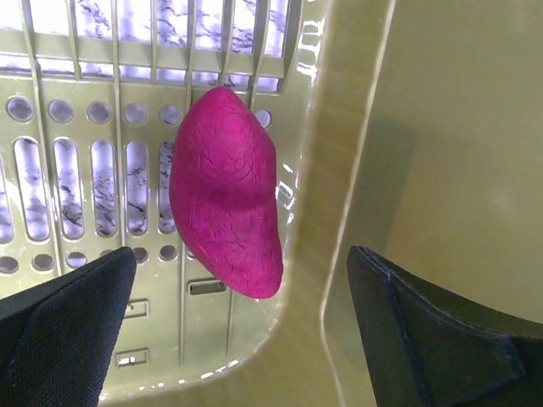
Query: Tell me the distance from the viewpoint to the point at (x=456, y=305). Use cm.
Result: roughly 8.6 centimetres
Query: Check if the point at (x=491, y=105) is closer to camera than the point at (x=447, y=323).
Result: no
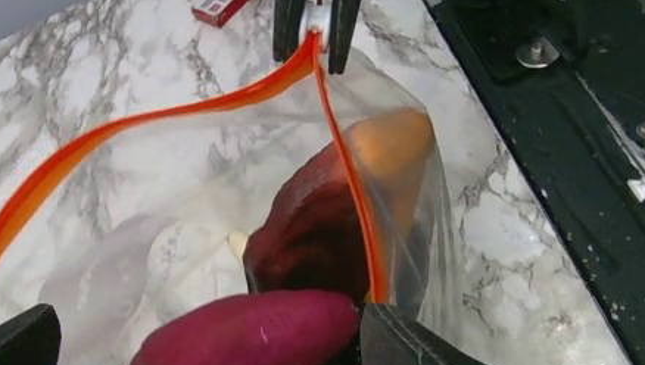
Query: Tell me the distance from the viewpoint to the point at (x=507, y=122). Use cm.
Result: roughly 47.7 centimetres
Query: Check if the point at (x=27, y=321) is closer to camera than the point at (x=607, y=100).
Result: yes
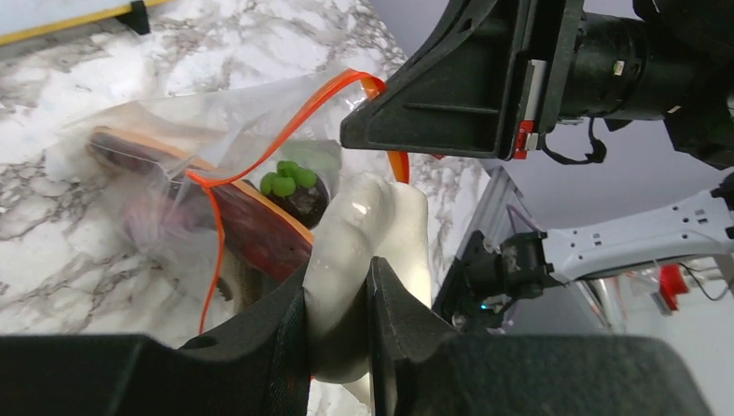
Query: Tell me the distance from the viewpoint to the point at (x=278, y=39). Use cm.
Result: roughly 54.7 centimetres
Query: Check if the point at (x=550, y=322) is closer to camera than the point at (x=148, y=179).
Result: no
